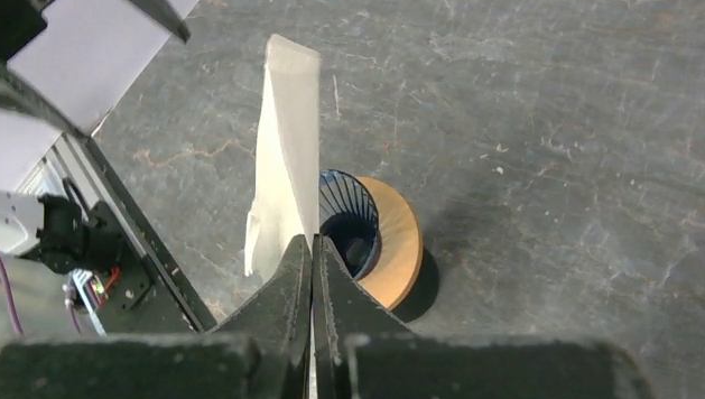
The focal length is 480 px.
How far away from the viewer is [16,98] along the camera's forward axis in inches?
8.89

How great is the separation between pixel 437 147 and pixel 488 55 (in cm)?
12.2

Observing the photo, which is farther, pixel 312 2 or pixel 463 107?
pixel 312 2

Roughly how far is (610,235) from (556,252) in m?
0.048

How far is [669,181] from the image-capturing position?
17.64 inches

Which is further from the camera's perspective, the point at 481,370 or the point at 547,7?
the point at 547,7

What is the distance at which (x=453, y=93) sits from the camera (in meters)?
0.560

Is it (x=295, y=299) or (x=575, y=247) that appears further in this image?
(x=575, y=247)

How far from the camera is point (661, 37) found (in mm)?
489

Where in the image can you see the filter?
[286, 157]

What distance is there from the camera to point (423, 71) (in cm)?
58.6

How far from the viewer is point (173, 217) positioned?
2.230 feet

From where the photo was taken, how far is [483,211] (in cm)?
50.6

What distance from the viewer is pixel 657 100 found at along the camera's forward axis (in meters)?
0.472

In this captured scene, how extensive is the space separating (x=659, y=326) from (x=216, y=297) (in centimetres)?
46.7

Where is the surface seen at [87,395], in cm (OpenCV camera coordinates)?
(-1.8, 1.3, 3.1)

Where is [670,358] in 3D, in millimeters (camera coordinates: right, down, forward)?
(257, 128, 410)

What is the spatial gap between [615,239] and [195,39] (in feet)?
2.199
